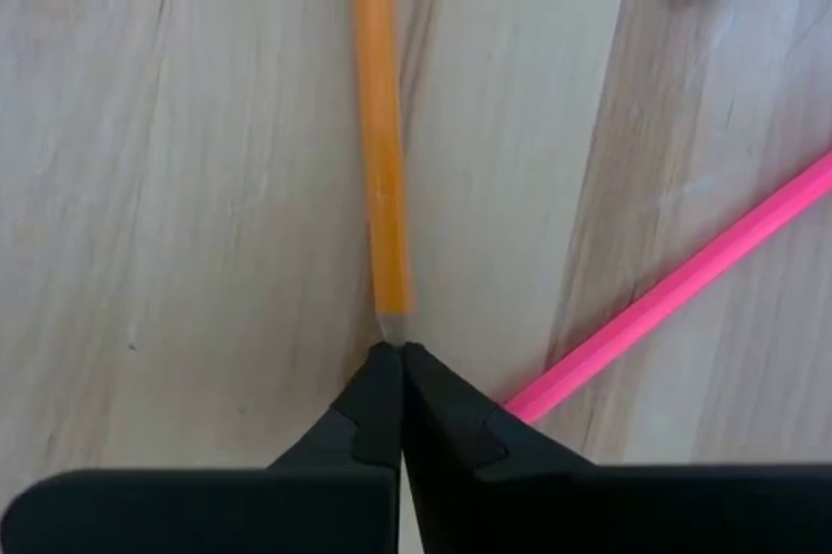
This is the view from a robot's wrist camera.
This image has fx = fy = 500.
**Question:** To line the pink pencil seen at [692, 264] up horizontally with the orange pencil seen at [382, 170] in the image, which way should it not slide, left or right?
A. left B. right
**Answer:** B. right

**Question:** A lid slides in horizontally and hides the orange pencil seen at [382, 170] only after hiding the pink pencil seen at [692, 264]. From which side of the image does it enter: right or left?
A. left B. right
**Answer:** B. right

